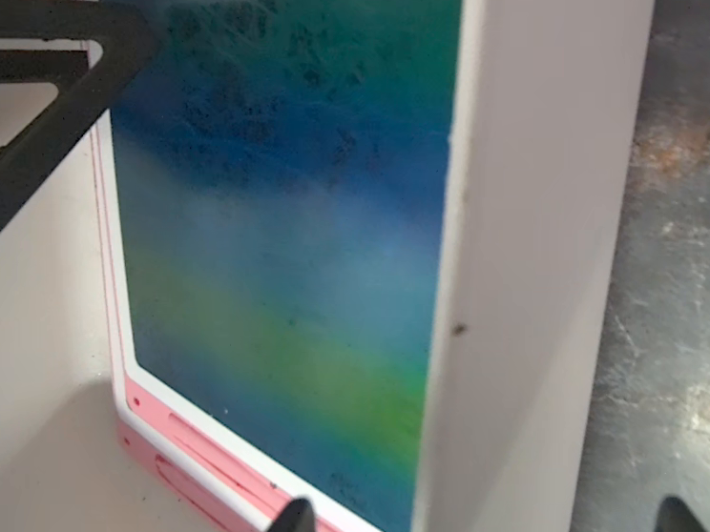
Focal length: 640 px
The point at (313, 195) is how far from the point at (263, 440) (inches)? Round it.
4 inches.
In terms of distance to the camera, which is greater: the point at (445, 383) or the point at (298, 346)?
The point at (298, 346).
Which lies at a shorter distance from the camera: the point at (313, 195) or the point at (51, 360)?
The point at (313, 195).
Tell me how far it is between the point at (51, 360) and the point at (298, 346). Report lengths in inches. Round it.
5 inches.
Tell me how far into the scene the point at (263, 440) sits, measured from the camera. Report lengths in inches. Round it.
9 inches.
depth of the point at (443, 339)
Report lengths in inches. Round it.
3 inches.
